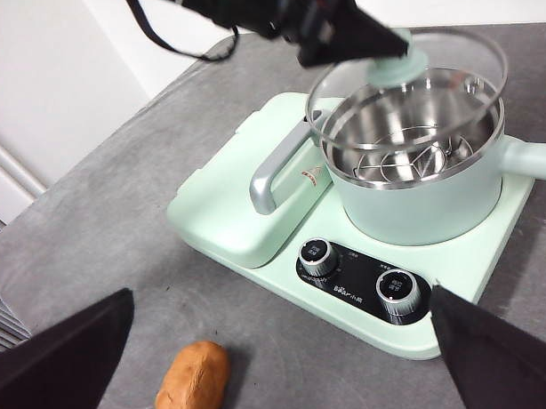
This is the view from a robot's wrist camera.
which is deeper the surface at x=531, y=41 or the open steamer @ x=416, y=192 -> The surface at x=531, y=41
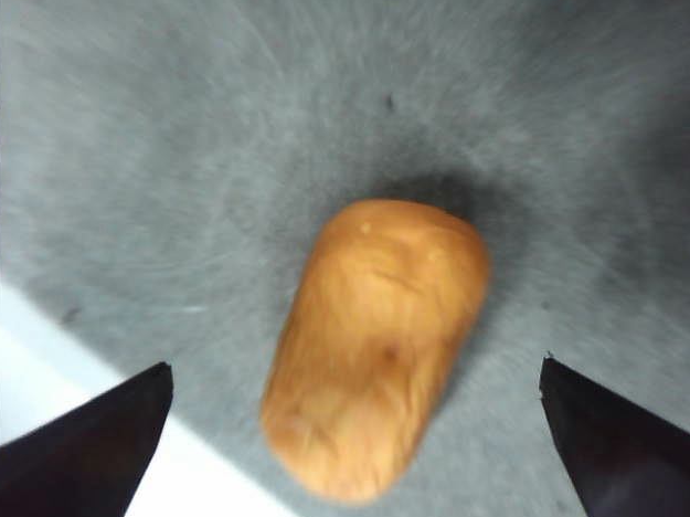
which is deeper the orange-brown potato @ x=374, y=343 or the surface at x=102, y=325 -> The surface at x=102, y=325
